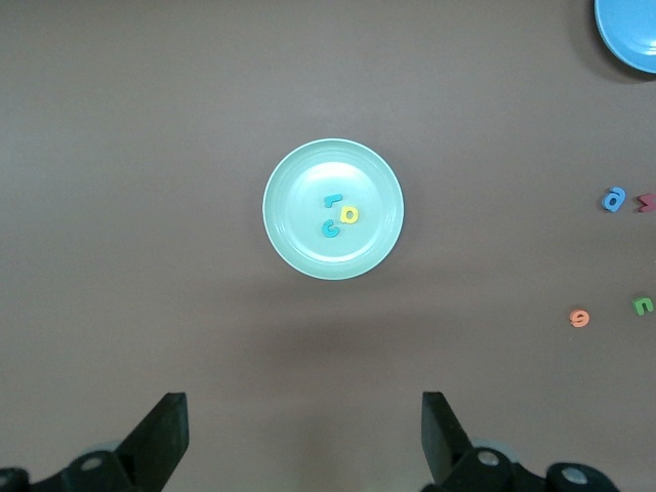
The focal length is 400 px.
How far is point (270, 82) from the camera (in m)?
0.555
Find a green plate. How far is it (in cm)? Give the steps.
Location: (333, 197)
Opposite edges: (262, 209), (403, 209)
Apparent size = 403 - 262 = 141 px
True size: about 19.7 cm
Distance from the camera = focal length * true size / apparent size = 400 * 19.7 / 141 = 55.9 cm
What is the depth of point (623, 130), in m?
0.552
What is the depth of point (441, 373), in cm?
61.8
